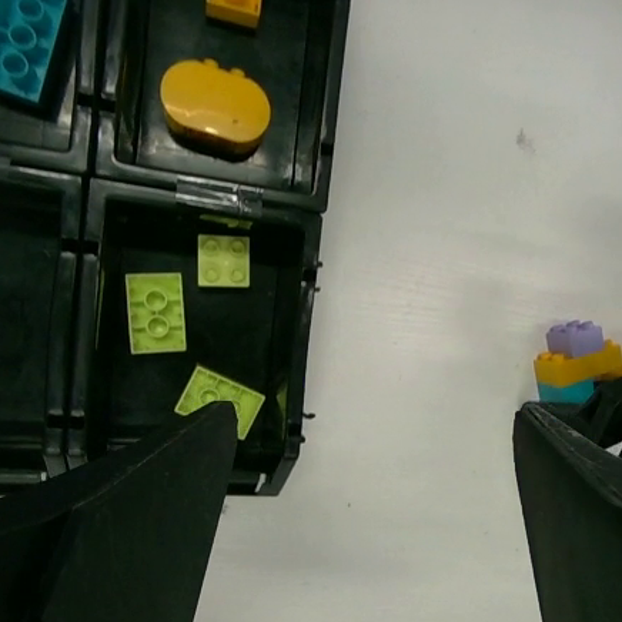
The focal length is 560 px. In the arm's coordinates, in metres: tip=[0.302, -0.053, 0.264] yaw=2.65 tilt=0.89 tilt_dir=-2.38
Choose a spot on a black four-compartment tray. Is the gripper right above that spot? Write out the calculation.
Black four-compartment tray: at (318, 171)
Spot straight below the gripper: (251, 357)
Offset right in the picture ~ 0.027 m
Offset up in the picture ~ 0.107 m
Picture right, in the arm's axes = (cos(yaw), sin(yaw)) = (cos(2.65), sin(2.65)) = (-0.882, 0.472)
Picture up, in the arm's axes = (-sin(yaw), cos(yaw)) = (-0.472, -0.882)
Move = offset right * picture right + offset up * picture up = 0.027 * (-0.882, 0.472) + 0.107 * (-0.472, -0.882) = (-0.074, -0.082) m
New position = tip + move = (0.302, -0.053) + (-0.074, -0.082) = (0.228, -0.135) m
Length of the move = sqrt((-0.074)**2 + (-0.082)**2) = 0.110 m
Lined up (within 0.02 m)? 0.110 >= 0.02, so no
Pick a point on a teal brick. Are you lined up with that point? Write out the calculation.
Teal brick: at (20, 43)
Spot straight below the gripper: (251, 357)
Offset right in the picture ~ -0.125 m
Offset up in the picture ~ 0.175 m
Picture right, in the arm's axes = (cos(yaw), sin(yaw)) = (cos(2.65), sin(2.65)) = (-0.882, 0.472)
Picture up, in the arm's axes = (-sin(yaw), cos(yaw)) = (-0.472, -0.882)
Move = offset right * picture right + offset up * picture up = -0.125 * (-0.882, 0.472) + 0.175 * (-0.472, -0.882) = (0.028, -0.213) m
New position = tip + move = (0.302, -0.053) + (0.028, -0.213) = (0.330, -0.266) m
Length of the move = sqrt(0.028**2 + (-0.213)**2) = 0.215 m
Lined up (within 0.02 m)? 0.215 >= 0.02, so no
